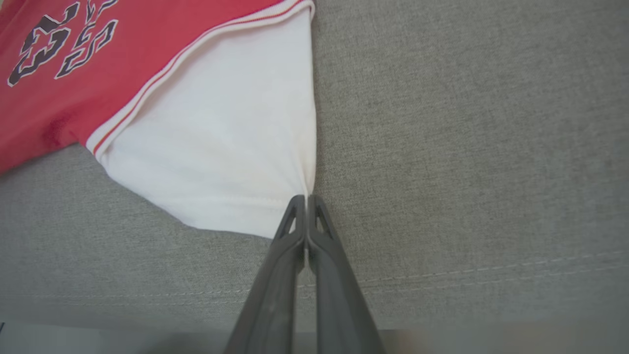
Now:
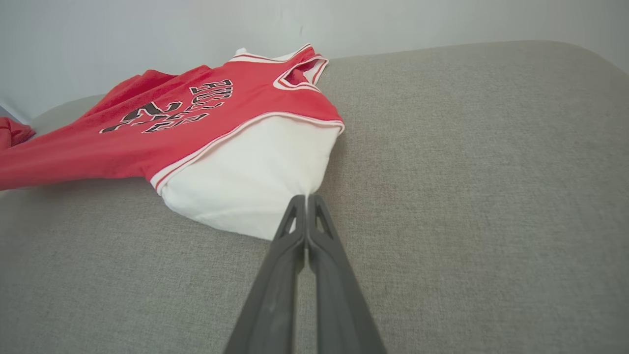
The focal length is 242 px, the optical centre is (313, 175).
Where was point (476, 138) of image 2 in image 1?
out of view
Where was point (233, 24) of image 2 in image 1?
out of view
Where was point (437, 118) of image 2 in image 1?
out of view
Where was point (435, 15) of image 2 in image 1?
out of view
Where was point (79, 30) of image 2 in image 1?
out of view
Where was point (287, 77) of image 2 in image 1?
out of view
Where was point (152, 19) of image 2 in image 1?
out of view
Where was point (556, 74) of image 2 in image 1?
out of view
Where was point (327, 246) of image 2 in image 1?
on the gripper
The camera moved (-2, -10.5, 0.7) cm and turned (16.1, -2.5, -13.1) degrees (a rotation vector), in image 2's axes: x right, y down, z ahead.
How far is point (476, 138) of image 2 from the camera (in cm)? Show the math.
Match in image 1: out of view, so can't triangulate
Estimated depth ≈ 19.9 cm
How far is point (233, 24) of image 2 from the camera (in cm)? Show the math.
Match in image 1: out of view, so can't triangulate
Estimated depth ≈ 50.1 cm
